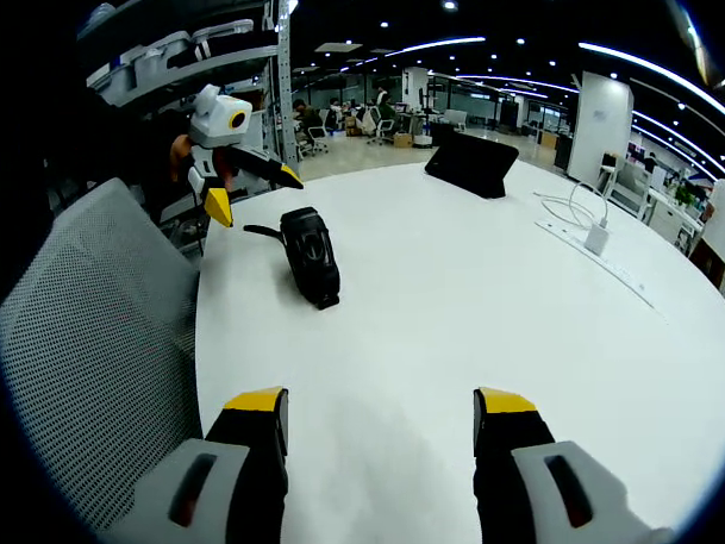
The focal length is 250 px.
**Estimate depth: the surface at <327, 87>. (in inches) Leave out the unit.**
200.3

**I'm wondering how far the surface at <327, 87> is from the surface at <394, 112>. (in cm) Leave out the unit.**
215.0

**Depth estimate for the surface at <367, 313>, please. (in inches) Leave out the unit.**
10.1

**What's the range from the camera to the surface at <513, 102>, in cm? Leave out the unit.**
459.6

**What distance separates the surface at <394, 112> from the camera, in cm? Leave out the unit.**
444.6

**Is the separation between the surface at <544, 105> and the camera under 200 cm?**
No

